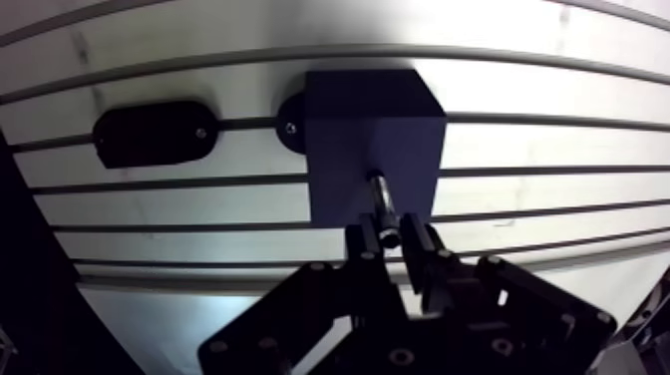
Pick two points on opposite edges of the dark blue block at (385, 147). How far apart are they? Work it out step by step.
True size ≈ 7.5 cm
Edge pixels: (304, 149), (443, 147)
Apparent size = √((443 - 304)² + (149 - 147)²) = 139 px
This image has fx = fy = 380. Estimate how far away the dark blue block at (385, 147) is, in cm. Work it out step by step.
Depth = focal length × true size / apparent size = 380 × 7.5 / 139 = 20.5 cm
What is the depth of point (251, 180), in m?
0.302
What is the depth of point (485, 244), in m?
0.348
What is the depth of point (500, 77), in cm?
24.4
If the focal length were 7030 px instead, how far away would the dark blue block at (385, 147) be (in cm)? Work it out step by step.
Depth = focal length × true size / apparent size = 7030 × 7.5 / 139 = 379.3 cm
